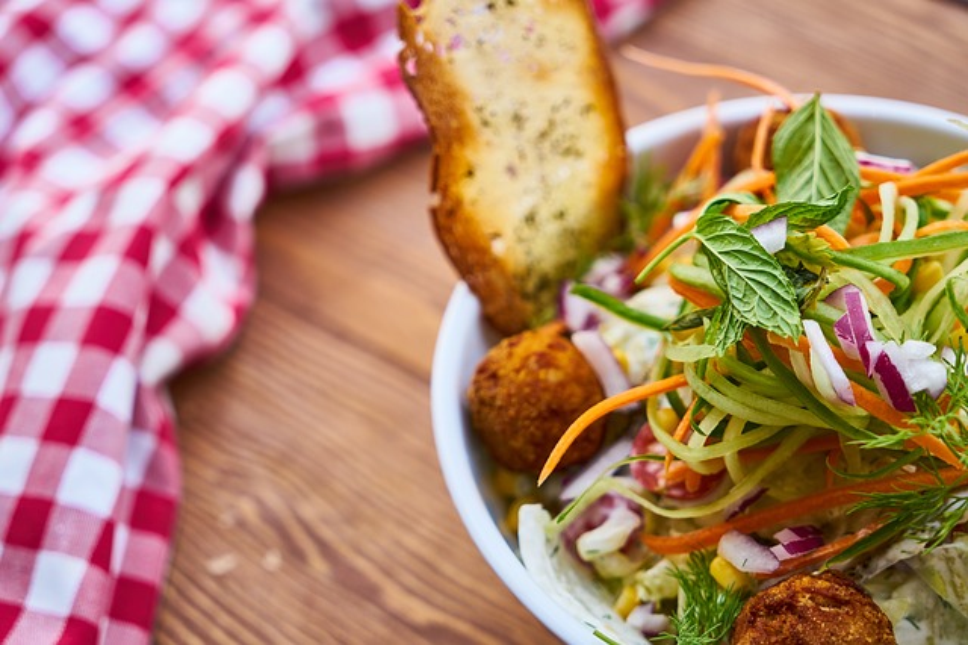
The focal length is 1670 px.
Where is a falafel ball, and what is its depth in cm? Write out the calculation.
Position in the image: (534, 398)
Endpoints: (524, 471), (545, 326)
Size in the image = sqrt((545 - 524)^2 + (471 - 326)^2) = 147 px
True size ≈ 3.6 cm
Depth = focal length * true size / size in the image = 1670 * 3.6 / 147 = 40.9 cm
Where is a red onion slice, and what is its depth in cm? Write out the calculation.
Position in the image: (828, 364)
Endpoints: (805, 320), (849, 405)
Size in the image = sqrt((849 - 805)^2 + (405 - 320)^2) = 96 px
True size ≈ 2.0 cm
Depth = focal length * true size / size in the image = 1670 * 2.0 / 96 = 34.8 cm
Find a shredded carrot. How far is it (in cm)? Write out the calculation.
Position in the image: (799, 511)
Endpoints: (645, 544), (962, 471)
Size in the image = sqrt((962 - 645)^2 + (544 - 471)^2) = 325 px
True size ≈ 7.5 cm
Depth = focal length * true size / size in the image = 1670 * 7.5 / 325 = 38.5 cm
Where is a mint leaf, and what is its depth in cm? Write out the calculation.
Position in the image: (814, 161)
Endpoints: (796, 111), (841, 232)
Size in the image = sqrt((841 - 796)^2 + (232 - 111)^2) = 129 px
True size ≈ 3.1 cm
Depth = focal length * true size / size in the image = 1670 * 3.1 / 129 = 40.1 cm
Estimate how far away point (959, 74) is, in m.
0.541
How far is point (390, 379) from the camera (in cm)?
51.0
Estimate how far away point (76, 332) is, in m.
0.492
